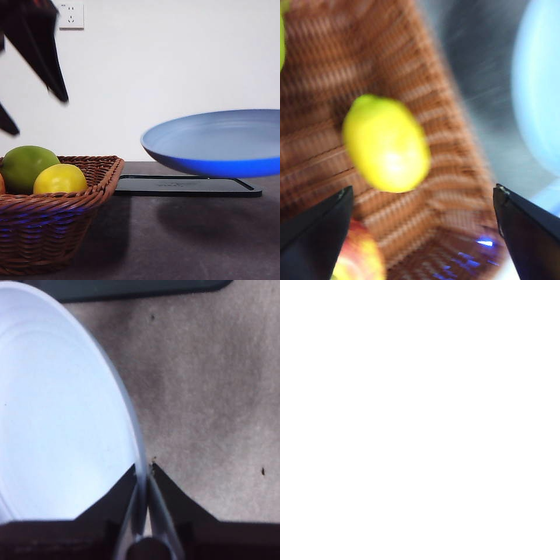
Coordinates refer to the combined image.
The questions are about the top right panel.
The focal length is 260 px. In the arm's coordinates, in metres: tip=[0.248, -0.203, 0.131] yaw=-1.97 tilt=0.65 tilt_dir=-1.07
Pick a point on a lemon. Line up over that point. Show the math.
Lemon: pixel (386, 144)
Where the gripper would land: (385, 189)
Gap right in the image ≈ -0.004 m
Gap up in the image ≈ 0.031 m
Image right, in the arm's axes = (cos(yaw), sin(yaw)) = (cos(-1.97), sin(-1.97)) = (-0.389, -0.921)
Image up, in the arm's axes = (-sin(yaw), cos(yaw)) = (0.921, -0.389)
Move = gap right · image right + gap up · image up = -0.004 · (-0.389, -0.921) + 0.031 · (0.921, -0.389) = (0.030, -0.008) m
Target = tip + move = (0.248, -0.203) + (0.030, -0.008) = (0.278, -0.211) m
Distance to move = √(0.030² + (-0.008)²) = 0.031 m
Lined up to begin with (within 0.02 m)? 0.031 ≥ 0.02, so no
